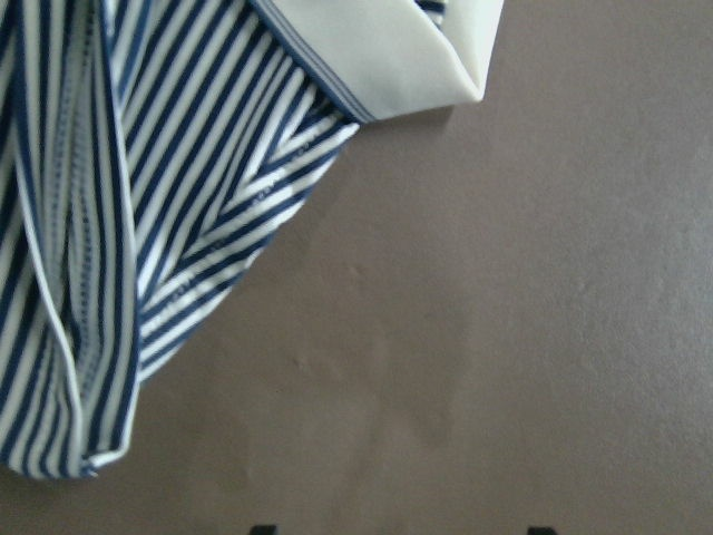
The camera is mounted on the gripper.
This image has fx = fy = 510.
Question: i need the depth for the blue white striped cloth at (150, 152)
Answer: approximately 0.155m

